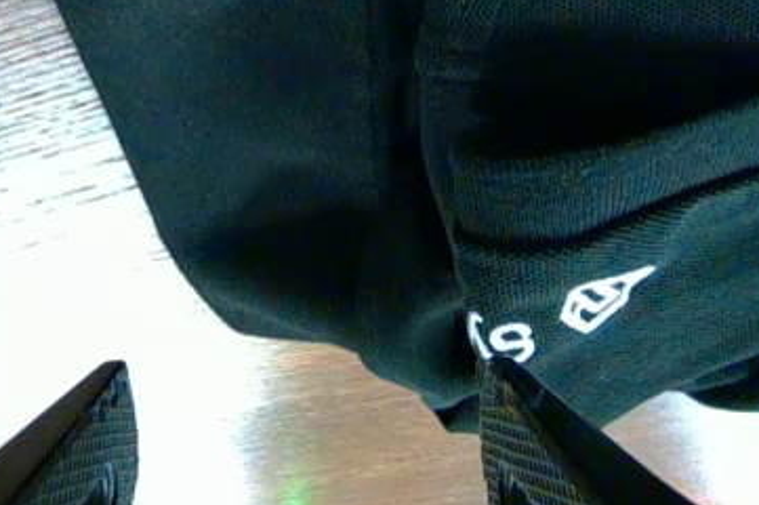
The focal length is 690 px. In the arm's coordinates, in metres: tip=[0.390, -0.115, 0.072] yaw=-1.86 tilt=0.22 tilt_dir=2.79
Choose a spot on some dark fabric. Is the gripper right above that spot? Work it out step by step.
Dark fabric: at (528, 32)
Spot straight below the gripper: (315, 111)
Error right in the image: about 0.034 m
Error up in the image: about 0.032 m
Image right, in the arm's axes = (cos(yaw), sin(yaw)) = (cos(-1.86), sin(-1.86)) = (-0.285, -0.958)
Image up, in the arm's axes = (-sin(yaw), cos(yaw)) = (0.958, -0.285)
Move = error right * image right + error up * image up = 0.034 * (-0.285, -0.958) + 0.032 * (0.958, -0.285) = (0.021, -0.042) m
New position = tip + move = (0.390, -0.115) + (0.021, -0.042) = (0.411, -0.157) m
Distance to move = sqrt(0.021^2 + (-0.042)^2) = 0.047 m
Lined up (within 0.02 m)? 0.047 >= 0.02, so no
